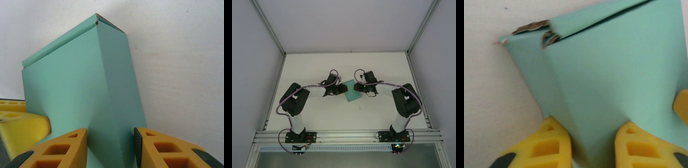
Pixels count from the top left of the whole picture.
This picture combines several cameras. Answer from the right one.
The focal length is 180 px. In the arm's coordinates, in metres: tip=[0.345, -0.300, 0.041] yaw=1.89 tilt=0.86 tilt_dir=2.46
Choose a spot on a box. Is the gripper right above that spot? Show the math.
Box: at (623, 57)
Spot straight below the gripper: (570, 120)
Error right in the image ~ -0.001 m
Error up in the image ~ 0.038 m
Image right, in the arm's axes = (cos(yaw), sin(yaw)) = (cos(1.89), sin(1.89)) = (-0.314, 0.949)
Image up, in the arm's axes = (-sin(yaw), cos(yaw)) = (-0.949, -0.314)
Move = error right * image right + error up * image up = -0.001 * (-0.314, 0.949) + 0.038 * (-0.949, -0.314) = (-0.036, -0.013) m
Target = tip + move = (0.345, -0.300) + (-0.036, -0.013) = (0.309, -0.313) m
Distance to move = sqrt((-0.036)**2 + (-0.013)**2) = 0.038 m
Lined up (within 0.02 m)? 0.038 >= 0.02, so no
